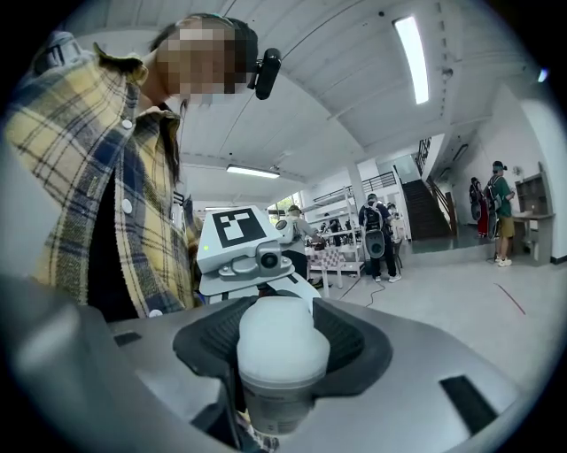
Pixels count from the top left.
- Estimate the distance that separates pixel (x=379, y=280) and pixel (x=244, y=181). Answer in m. Return JSON.
- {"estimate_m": 3.97}
- Please tell me the depth of pixel (x=295, y=148) as seen from the camera. Answer in m. Return JSON.
- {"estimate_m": 2.46}
- Need to know if pixel (x=244, y=181) is further from the camera than pixel (x=361, y=270). Return JSON.
- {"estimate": true}
